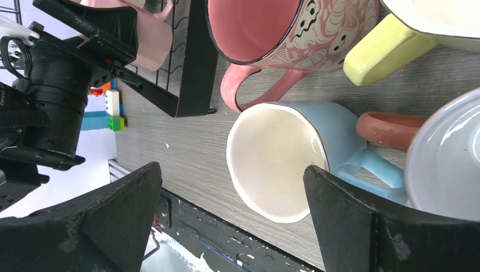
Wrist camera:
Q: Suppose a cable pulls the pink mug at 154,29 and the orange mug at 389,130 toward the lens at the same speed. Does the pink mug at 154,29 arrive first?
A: No.
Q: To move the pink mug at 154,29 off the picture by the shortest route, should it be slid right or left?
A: Left.
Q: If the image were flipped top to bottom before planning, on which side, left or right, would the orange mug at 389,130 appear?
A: Right.
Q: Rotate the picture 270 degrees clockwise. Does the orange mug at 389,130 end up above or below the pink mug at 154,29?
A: Above.
